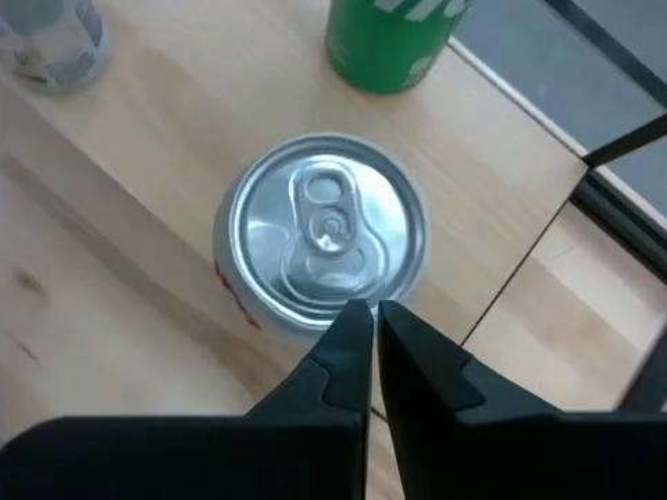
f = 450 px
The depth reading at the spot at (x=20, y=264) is 266 mm.
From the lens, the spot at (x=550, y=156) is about 272 mm away.
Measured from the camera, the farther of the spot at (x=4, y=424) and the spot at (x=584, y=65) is the spot at (x=584, y=65).
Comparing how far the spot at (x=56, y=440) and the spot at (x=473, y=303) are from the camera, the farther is the spot at (x=473, y=303).
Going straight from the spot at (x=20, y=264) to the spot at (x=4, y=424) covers 90 mm.
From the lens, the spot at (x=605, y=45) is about 1345 mm away.
